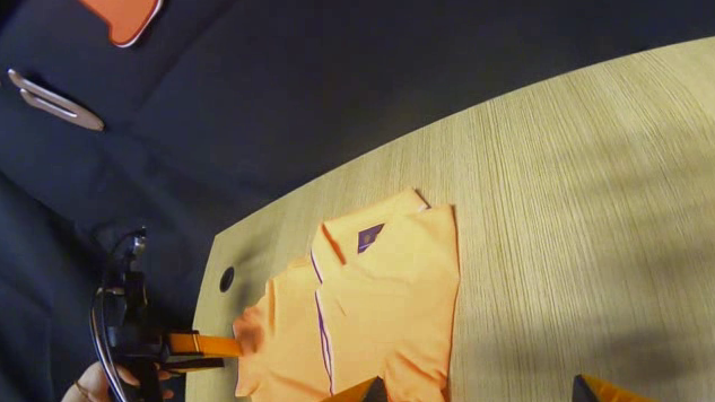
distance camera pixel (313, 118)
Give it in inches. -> 18.6in.
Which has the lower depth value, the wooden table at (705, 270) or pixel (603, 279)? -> The wooden table at (705, 270).
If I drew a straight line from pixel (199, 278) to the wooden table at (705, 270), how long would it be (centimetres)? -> 101.6cm.
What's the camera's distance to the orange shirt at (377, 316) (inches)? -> 12.9in.
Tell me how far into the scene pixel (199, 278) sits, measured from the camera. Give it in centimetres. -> 90.3cm.
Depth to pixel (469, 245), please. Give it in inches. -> 12.3in.
